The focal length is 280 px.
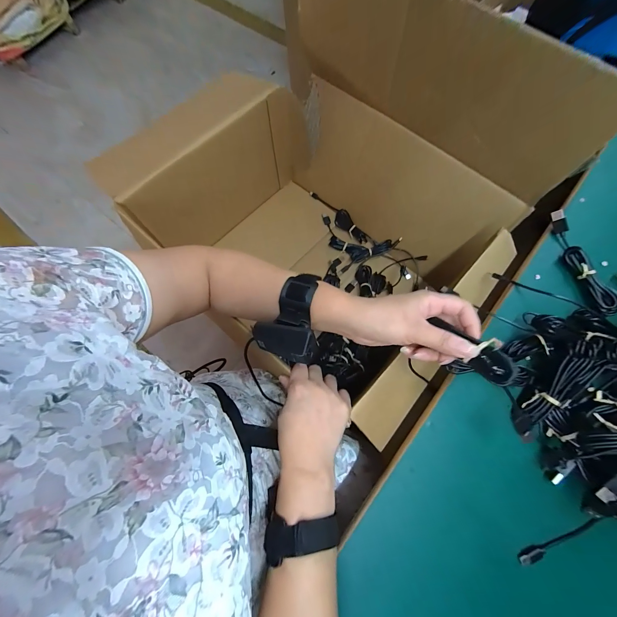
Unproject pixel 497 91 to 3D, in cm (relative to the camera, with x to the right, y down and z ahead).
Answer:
(25.3, -29.0, 37.5)

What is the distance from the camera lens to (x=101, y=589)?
5.30 inches

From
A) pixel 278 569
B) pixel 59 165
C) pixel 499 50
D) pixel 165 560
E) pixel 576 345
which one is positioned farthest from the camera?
pixel 59 165

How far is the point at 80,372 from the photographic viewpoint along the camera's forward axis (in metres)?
0.15

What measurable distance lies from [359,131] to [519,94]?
0.939 ft

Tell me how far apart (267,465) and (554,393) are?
0.32 m

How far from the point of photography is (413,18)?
1.217ft

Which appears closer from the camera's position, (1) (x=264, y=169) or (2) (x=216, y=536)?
(2) (x=216, y=536)

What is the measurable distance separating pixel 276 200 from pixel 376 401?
0.58 metres

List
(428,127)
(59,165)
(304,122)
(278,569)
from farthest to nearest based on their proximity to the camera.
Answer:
(59,165), (304,122), (428,127), (278,569)

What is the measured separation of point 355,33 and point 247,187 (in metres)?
0.30

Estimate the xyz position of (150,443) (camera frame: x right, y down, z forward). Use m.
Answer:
(-0.088, 0.075, 0.157)

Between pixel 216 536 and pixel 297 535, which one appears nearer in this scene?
pixel 216 536

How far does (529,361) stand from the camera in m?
0.34

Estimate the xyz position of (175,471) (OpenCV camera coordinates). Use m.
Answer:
(-0.077, 0.095, 0.163)

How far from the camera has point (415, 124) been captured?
528 mm

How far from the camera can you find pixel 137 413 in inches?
6.26

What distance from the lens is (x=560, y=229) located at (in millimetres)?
383

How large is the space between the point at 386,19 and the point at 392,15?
0.01m

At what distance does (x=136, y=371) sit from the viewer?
0.18m

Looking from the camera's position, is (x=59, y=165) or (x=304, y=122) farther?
(x=59, y=165)

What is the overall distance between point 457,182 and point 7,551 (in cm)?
64.4

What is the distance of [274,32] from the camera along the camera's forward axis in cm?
150.4
